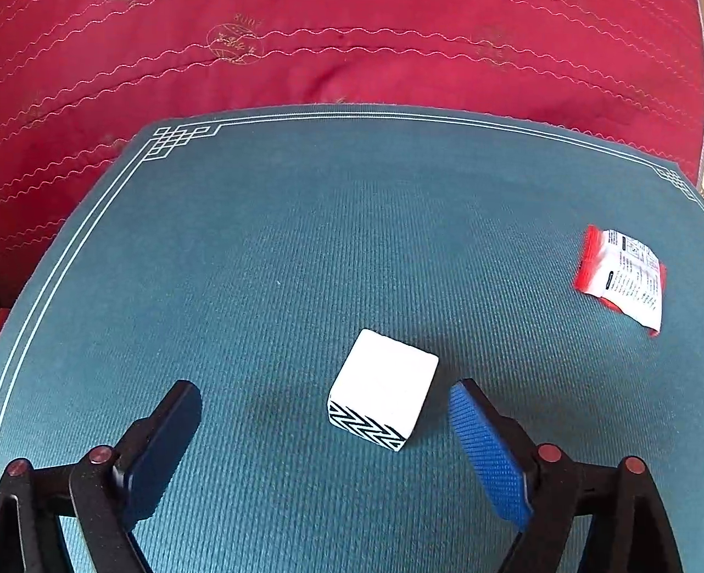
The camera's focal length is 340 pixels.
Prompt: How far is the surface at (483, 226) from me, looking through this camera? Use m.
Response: 0.207m.

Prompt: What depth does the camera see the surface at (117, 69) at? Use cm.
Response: 27.9cm.

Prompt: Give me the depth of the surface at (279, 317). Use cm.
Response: 16.2cm.

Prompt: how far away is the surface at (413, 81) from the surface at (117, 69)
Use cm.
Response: 37.1cm.

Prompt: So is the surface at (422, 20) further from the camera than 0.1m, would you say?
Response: Yes.

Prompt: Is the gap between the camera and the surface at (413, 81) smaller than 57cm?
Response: Yes.

